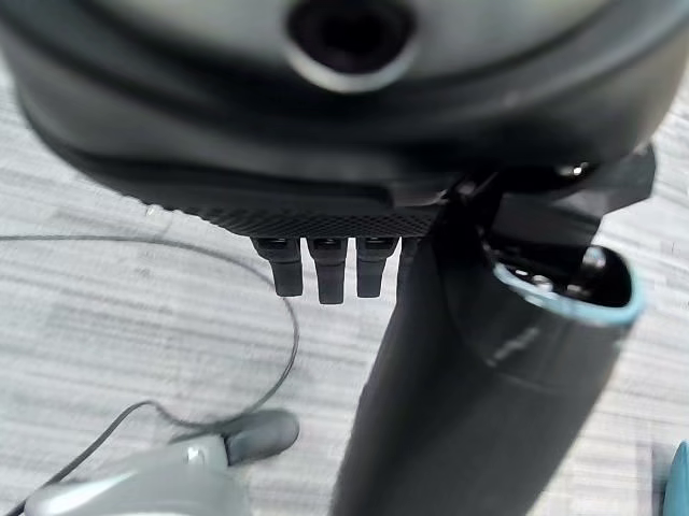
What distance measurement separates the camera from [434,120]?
0.165ft

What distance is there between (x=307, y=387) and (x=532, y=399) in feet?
1.862

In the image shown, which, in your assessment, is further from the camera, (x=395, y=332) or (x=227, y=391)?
(x=227, y=391)

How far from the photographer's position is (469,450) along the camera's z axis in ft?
0.204

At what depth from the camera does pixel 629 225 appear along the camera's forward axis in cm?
80.3

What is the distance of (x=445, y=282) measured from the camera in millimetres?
61

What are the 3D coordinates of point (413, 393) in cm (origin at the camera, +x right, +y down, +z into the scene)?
(1.1, 2.5, 6.7)

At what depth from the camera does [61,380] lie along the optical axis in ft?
1.652

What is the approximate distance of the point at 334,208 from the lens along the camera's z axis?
2.71 inches

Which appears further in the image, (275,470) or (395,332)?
(275,470)

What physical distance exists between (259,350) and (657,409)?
2.962ft

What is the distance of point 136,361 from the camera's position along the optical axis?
0.529 metres

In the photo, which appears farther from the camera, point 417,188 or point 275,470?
point 275,470

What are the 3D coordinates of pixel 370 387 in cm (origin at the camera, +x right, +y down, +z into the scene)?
(0.3, 3.0, 8.3)

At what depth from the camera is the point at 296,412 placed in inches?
22.38

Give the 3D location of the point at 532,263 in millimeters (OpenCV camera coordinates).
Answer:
(33, -1, 62)

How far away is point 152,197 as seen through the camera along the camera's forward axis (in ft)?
0.206

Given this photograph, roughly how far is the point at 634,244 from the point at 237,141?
1020mm

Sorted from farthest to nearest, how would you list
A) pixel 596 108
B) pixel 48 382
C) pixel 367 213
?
1. pixel 48 382
2. pixel 367 213
3. pixel 596 108

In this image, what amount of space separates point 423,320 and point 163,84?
5.7 cm

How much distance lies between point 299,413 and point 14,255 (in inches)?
20.77

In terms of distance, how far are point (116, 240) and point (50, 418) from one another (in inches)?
11.45

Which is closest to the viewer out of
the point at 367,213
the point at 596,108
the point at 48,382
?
the point at 596,108
